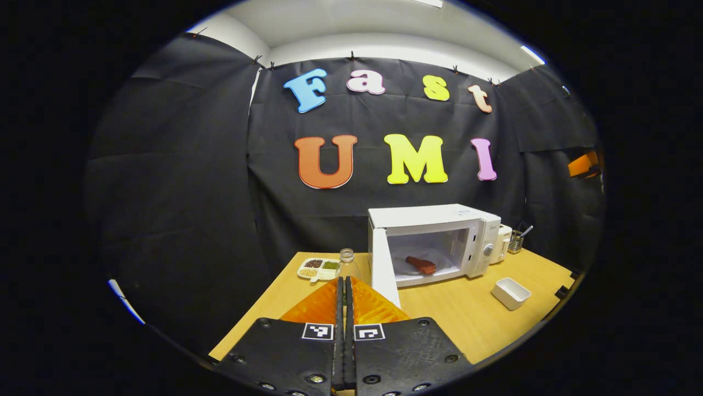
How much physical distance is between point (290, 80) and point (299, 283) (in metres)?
1.130

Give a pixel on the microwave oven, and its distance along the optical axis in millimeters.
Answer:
(439, 242), 603 millimeters

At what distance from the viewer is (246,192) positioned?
728 mm

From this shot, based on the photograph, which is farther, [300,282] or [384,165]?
[384,165]

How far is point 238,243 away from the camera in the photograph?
0.675 metres

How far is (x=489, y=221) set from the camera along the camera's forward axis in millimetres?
382

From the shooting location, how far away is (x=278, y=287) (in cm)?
45.1

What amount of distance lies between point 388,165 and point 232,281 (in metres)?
0.999

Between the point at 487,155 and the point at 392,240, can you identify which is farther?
the point at 487,155

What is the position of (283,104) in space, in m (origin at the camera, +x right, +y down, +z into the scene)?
(-0.358, -0.582, 0.763)

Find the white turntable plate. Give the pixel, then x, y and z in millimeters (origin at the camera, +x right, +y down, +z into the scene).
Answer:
(406, 268), at (184, 248, 508)

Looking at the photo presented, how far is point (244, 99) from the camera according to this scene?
0.652 metres

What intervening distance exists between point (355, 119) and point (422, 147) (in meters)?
0.387

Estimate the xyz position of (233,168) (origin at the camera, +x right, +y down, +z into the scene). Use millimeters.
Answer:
(-533, -165, 662)

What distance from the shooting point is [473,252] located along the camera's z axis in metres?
0.430

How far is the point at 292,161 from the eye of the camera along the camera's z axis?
31.13 inches

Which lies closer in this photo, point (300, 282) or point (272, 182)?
point (300, 282)

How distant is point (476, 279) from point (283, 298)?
0.619 meters

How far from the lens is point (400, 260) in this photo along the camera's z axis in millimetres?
552
